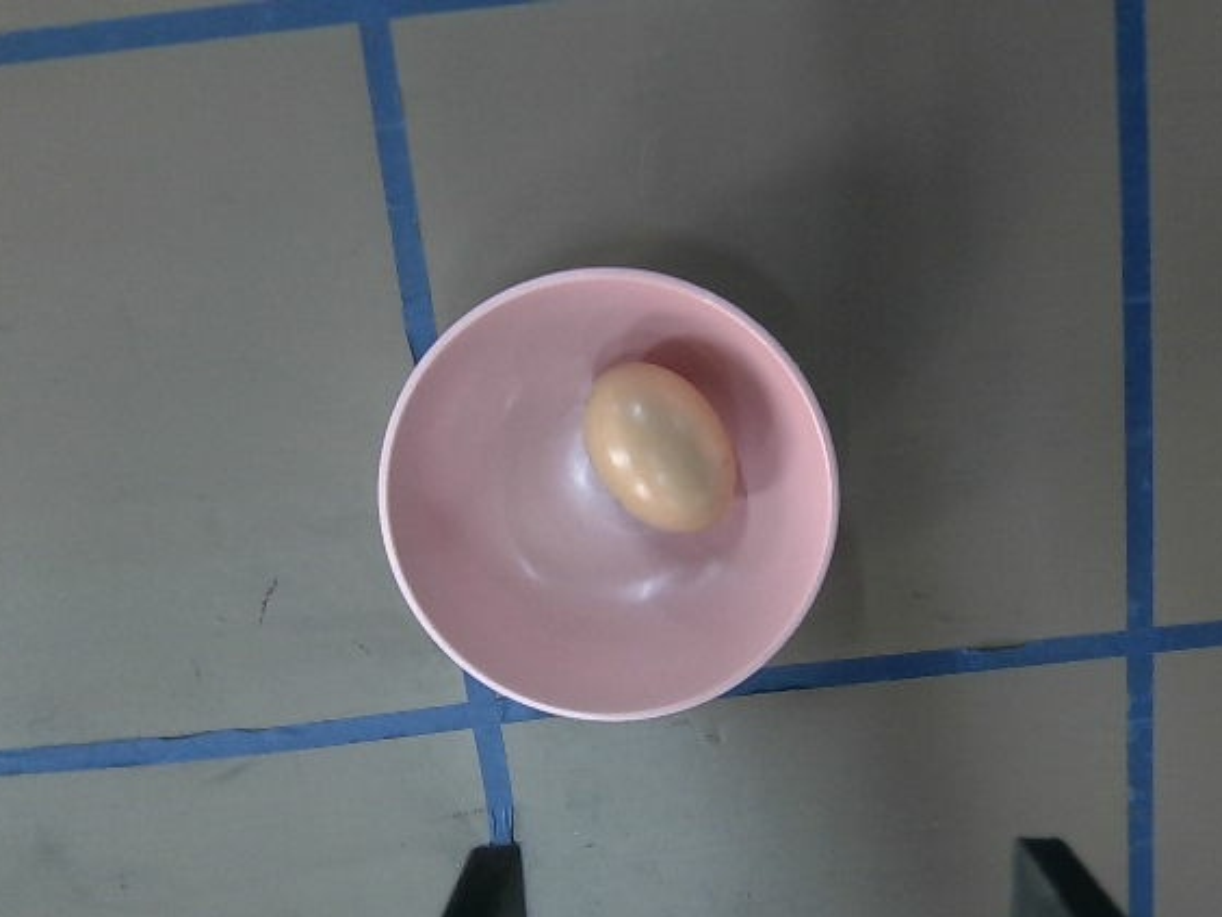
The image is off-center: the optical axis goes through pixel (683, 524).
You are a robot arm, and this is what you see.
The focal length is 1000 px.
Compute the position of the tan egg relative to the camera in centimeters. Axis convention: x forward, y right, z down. (31.0, -0.7, -2.2)
